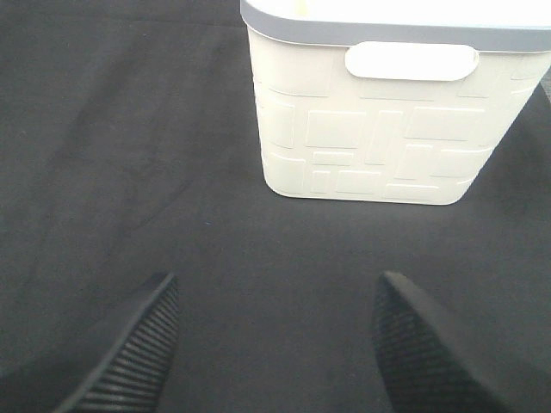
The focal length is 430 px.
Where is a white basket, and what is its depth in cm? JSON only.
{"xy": [387, 129], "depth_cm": 36.5}
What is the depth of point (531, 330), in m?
0.366
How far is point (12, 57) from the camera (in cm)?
59.1
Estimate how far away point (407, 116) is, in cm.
35.3
